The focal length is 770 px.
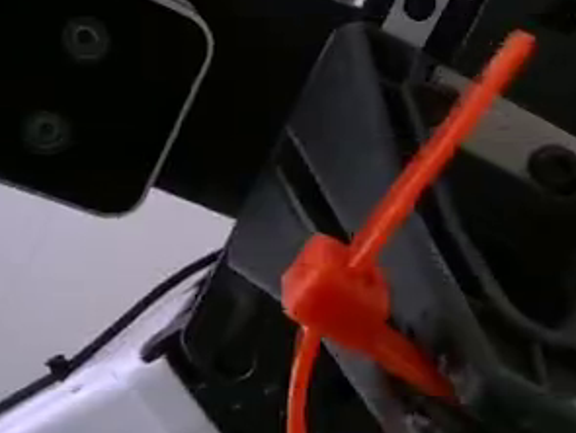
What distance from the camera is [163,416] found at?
0.249m

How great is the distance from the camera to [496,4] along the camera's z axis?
0.133m

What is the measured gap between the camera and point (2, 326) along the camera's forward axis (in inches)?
33.85

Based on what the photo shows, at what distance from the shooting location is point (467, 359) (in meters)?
0.066

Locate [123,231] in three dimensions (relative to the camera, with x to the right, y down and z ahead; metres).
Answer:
(-0.180, 0.016, 0.851)

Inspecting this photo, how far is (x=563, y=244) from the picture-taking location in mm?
118

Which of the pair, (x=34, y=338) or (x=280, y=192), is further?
(x=34, y=338)

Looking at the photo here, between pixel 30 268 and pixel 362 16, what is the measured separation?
77.3cm

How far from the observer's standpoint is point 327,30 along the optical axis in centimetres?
15.6

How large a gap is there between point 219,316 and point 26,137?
0.048 meters

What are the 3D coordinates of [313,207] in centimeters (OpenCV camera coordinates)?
(0.4, -0.1, 11.6)

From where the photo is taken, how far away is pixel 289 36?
155 millimetres

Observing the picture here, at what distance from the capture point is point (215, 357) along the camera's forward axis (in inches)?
5.84

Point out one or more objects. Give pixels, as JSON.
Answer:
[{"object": "cable tie", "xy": [334, 289]}]

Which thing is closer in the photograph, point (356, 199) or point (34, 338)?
point (356, 199)

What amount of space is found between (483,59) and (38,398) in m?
0.225

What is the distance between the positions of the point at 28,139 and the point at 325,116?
0.054 metres
